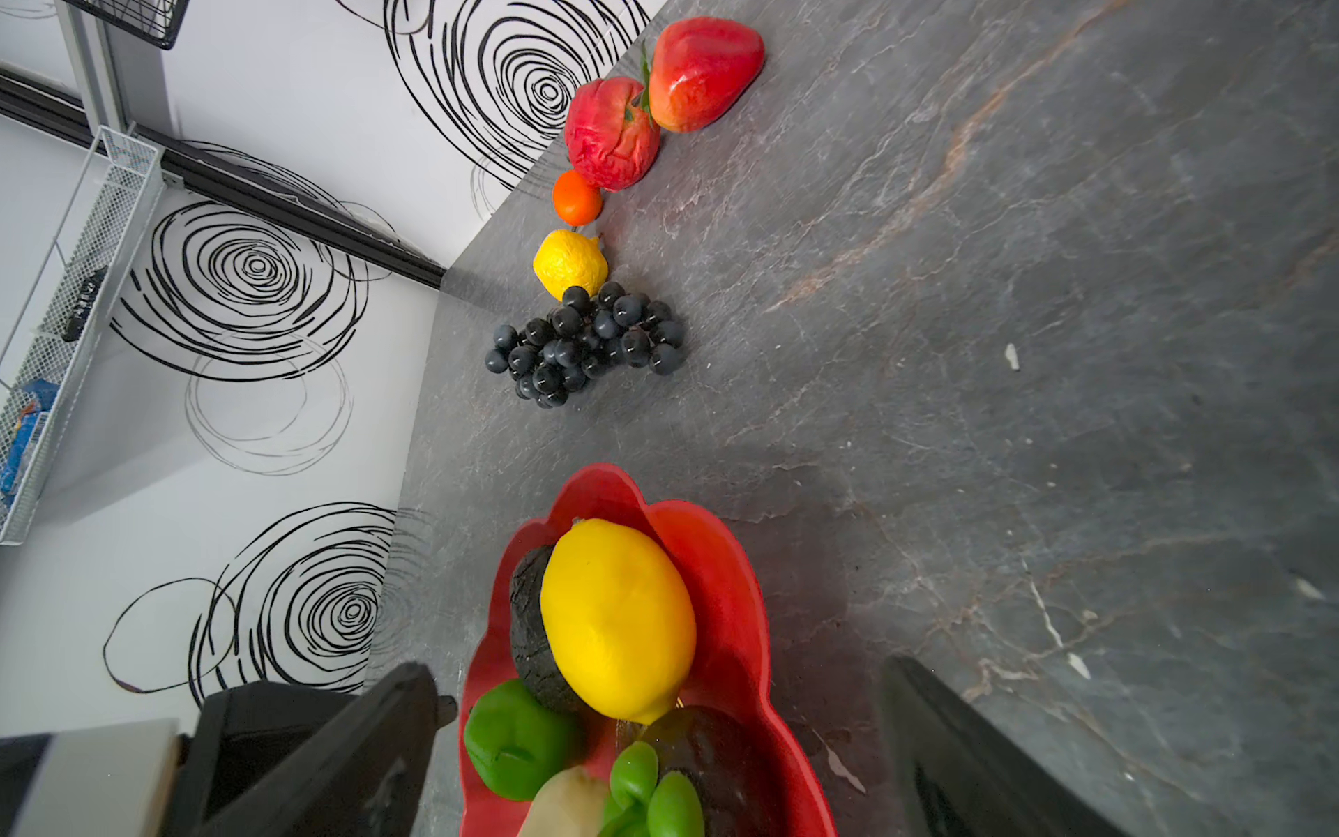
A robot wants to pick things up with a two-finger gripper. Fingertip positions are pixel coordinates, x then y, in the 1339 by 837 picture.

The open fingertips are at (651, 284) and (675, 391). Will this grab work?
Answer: Yes

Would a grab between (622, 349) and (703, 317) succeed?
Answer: Yes

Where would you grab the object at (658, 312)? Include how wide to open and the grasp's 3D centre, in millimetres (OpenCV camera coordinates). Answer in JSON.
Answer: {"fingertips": [[623, 390], [693, 289]], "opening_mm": 78, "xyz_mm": [1, -44, 301]}

